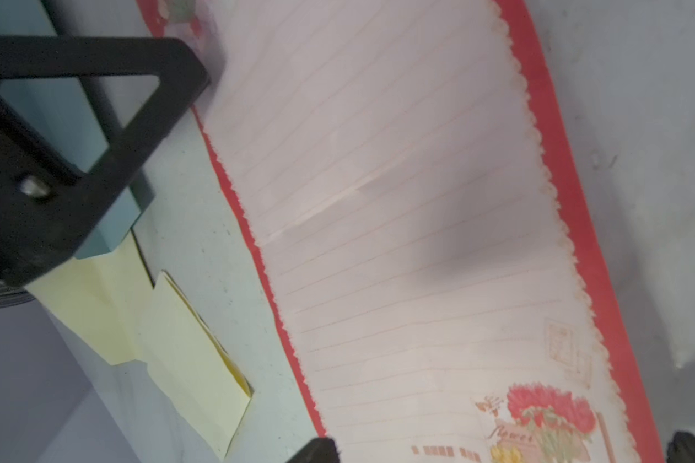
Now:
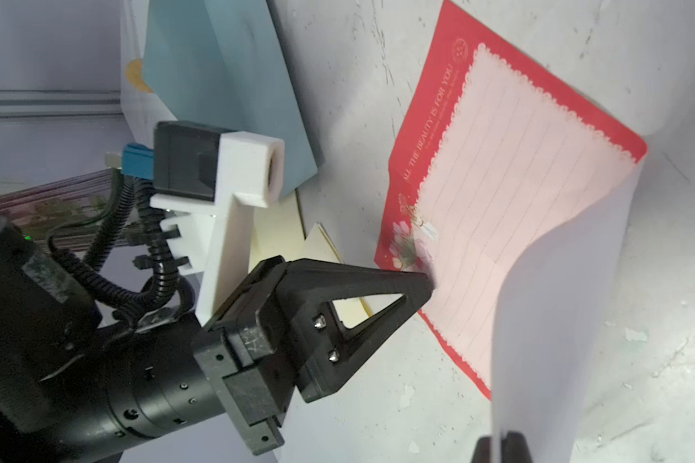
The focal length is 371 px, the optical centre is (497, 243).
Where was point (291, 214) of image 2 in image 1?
[134, 263]
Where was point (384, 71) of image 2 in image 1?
hidden
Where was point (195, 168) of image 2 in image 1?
moved
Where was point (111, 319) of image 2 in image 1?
moved
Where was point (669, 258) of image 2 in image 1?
[506, 284]
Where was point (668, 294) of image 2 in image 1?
[513, 326]
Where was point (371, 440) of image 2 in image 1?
out of view
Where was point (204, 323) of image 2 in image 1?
out of view
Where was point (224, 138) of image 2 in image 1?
moved
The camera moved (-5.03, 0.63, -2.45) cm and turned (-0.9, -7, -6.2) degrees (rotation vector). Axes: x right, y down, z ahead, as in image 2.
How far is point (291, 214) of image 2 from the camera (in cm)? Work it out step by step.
Same point in image 1: (134, 263)
Lens distortion: small
With the camera's turn undone = (134, 263) rotated by (0.9, 7, 6.2) degrees = (214, 222)
Shift in x = 214 − 291 = -77 px
Pixels from centre = 214 − 497 = -283 px
Depth = (focal length × move right − pixels from centre × move ahead) ÷ shift = (371 × (-5.03) − (-283) × (-2.45)) ÷ (-77) = (-1866.13 − 693.35) ÷ (-77) = -2559.48 ÷ (-77) = 33.2 cm
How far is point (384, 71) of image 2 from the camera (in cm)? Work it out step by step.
Same point in image 1: hidden, so can't triangulate
Depth by eye ≈ 21.2 cm
